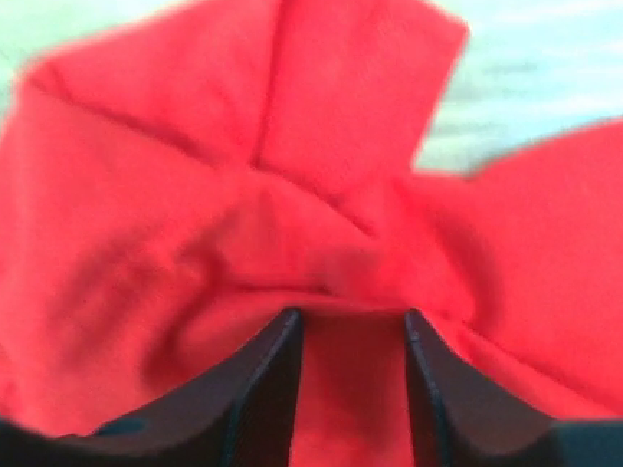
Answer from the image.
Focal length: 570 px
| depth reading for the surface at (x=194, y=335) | 0.150 m. |
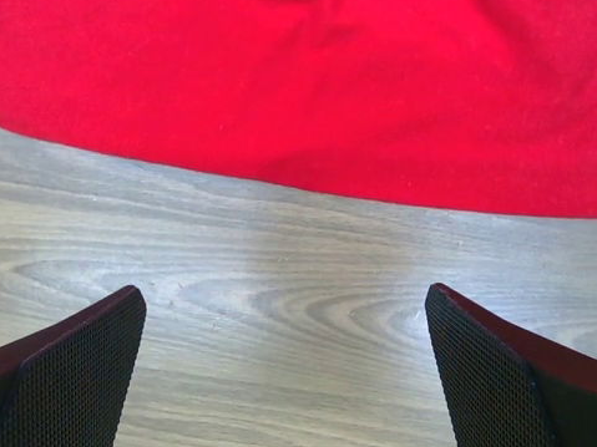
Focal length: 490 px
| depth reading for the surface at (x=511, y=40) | 0.220 m. |
